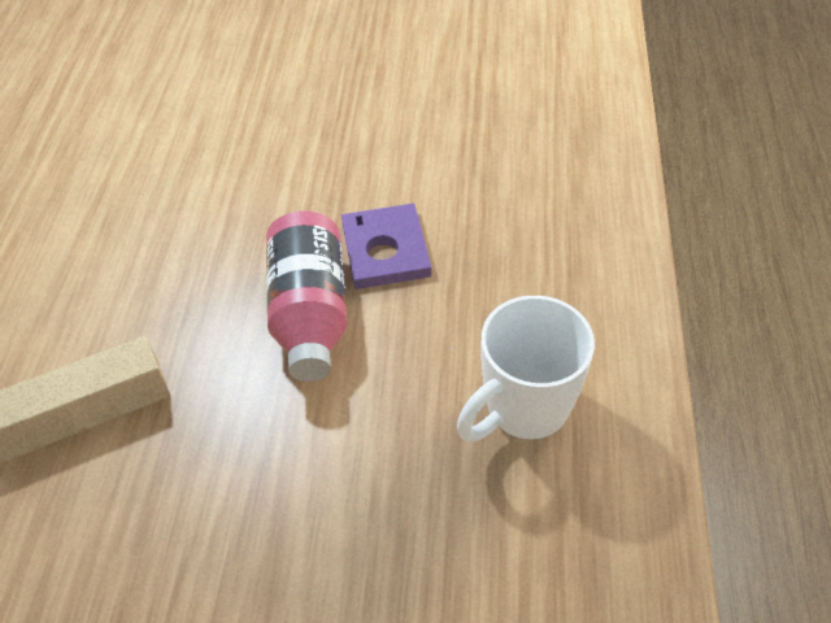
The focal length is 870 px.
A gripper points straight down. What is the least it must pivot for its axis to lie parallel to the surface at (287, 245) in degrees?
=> 71°
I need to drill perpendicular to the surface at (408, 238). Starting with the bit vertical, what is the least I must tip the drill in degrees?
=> 0°
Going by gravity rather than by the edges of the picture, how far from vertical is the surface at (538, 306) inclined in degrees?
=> 1°
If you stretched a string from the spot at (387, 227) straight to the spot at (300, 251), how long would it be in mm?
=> 102mm
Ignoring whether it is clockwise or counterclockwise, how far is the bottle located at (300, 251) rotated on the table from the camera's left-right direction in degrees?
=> 83°
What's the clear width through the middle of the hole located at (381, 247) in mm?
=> 27mm
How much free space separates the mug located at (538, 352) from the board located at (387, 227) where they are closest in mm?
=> 108mm
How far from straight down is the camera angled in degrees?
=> 38°
